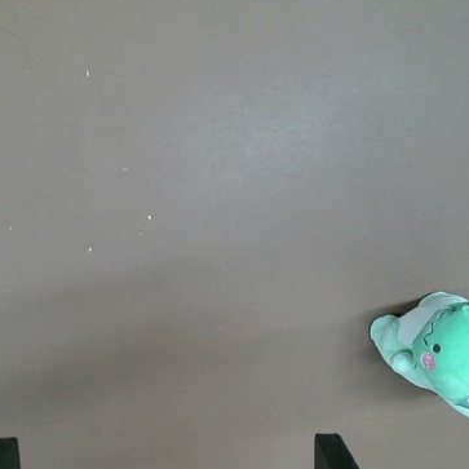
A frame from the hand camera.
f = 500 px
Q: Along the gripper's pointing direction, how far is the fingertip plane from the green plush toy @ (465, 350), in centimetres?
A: 25.8 cm
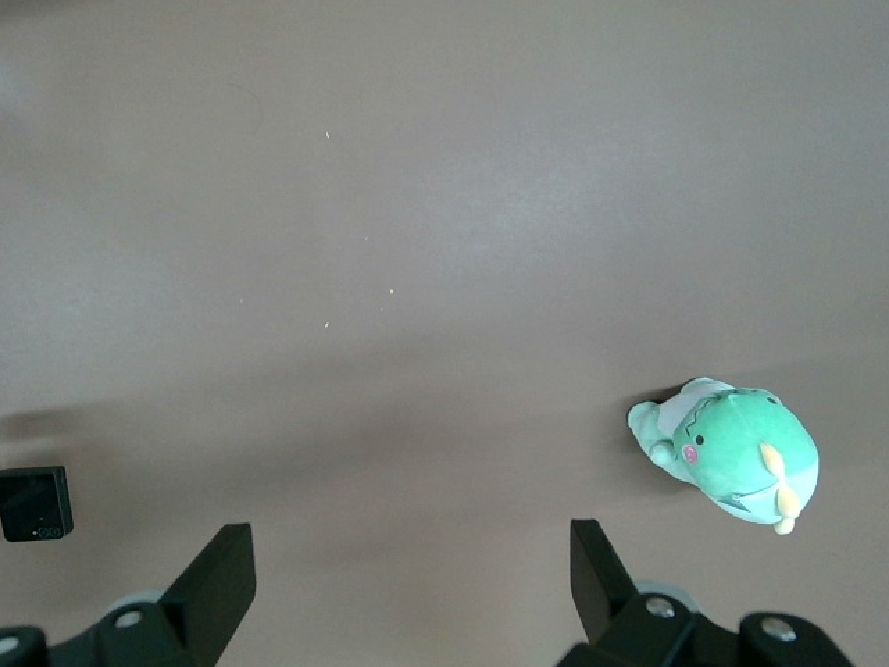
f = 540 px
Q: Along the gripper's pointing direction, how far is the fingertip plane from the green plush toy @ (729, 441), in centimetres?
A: 25.6 cm
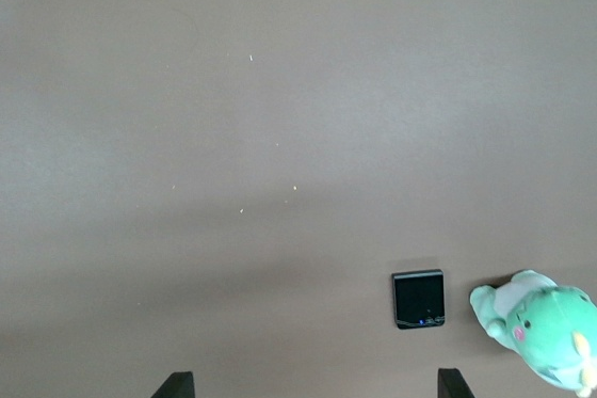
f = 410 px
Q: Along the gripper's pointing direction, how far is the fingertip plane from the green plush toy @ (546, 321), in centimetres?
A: 26.3 cm
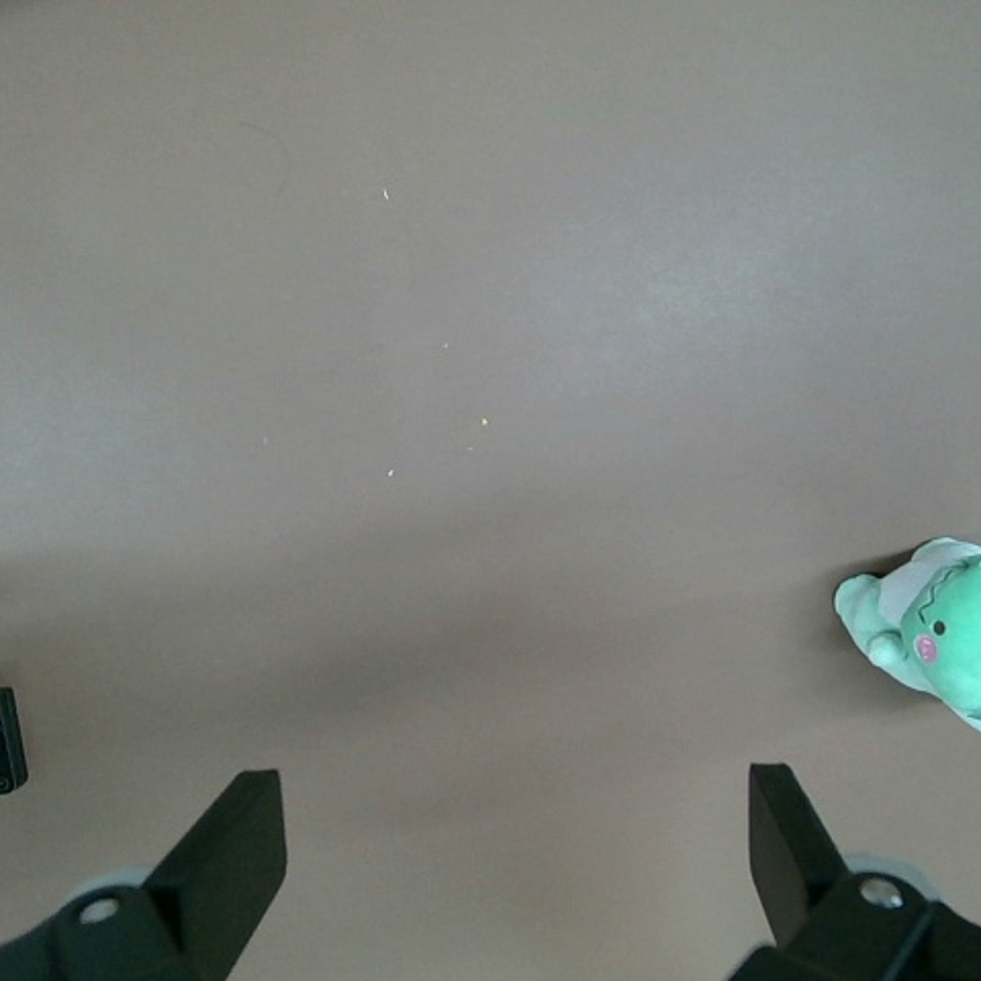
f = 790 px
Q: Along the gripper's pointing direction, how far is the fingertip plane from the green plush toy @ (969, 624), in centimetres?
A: 26.5 cm
